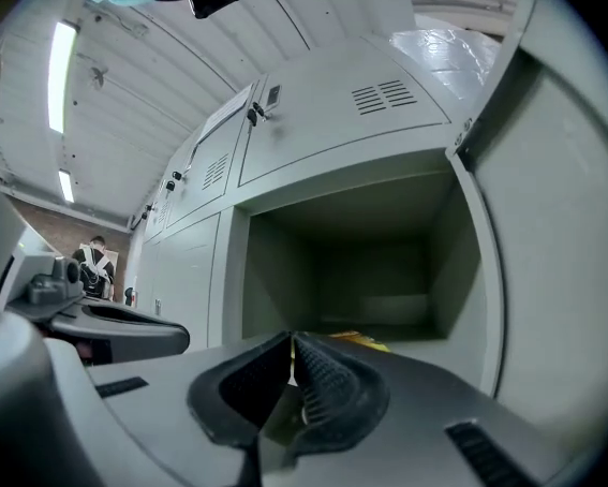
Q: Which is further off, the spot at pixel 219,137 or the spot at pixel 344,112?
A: the spot at pixel 219,137
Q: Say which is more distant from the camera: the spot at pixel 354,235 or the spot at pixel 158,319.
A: the spot at pixel 354,235
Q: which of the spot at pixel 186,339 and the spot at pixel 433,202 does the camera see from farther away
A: the spot at pixel 433,202
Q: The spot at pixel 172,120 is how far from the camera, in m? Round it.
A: 1.16 m
